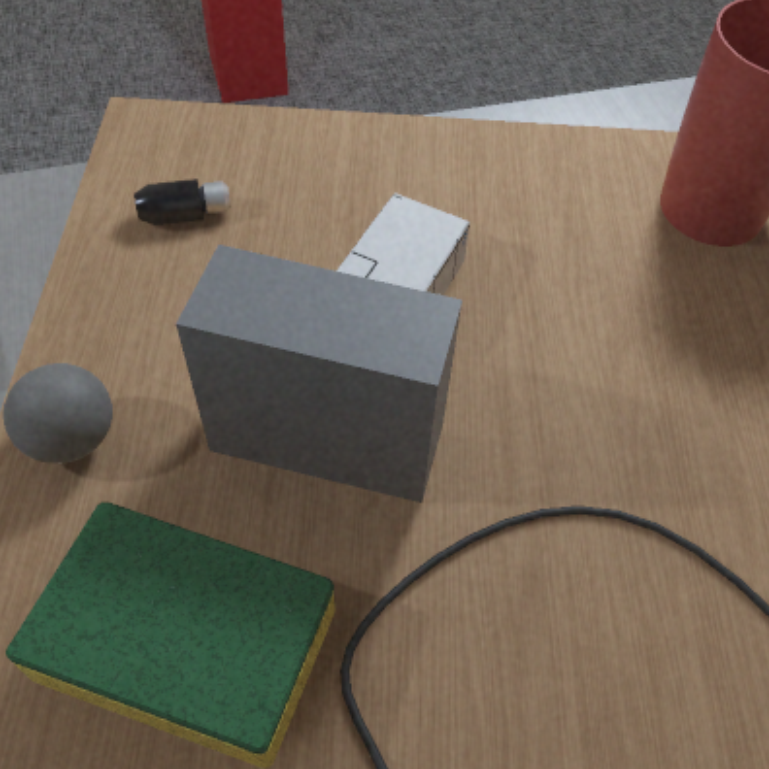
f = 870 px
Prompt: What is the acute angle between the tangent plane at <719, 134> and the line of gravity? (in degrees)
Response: about 2 degrees

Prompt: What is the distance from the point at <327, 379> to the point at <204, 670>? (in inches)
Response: about 4.1 inches

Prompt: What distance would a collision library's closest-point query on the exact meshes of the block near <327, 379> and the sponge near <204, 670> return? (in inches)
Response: about 1.8 inches

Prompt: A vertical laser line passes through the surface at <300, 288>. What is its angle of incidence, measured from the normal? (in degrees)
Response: about 0 degrees

